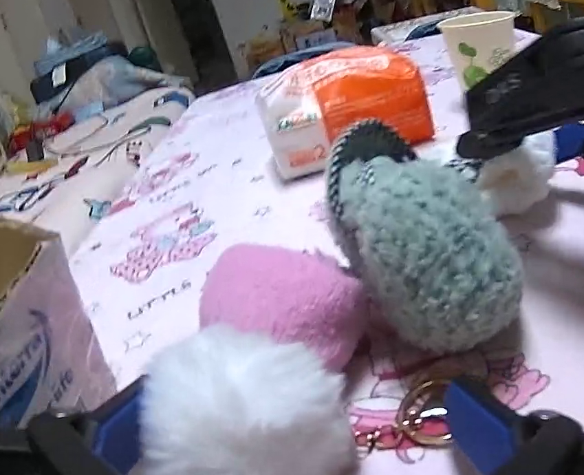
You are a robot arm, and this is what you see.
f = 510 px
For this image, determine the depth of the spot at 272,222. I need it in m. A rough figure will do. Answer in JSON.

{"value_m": 0.32}

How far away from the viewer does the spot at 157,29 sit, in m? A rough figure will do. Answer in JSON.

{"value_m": 3.47}

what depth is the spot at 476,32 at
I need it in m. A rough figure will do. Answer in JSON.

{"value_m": 0.36}

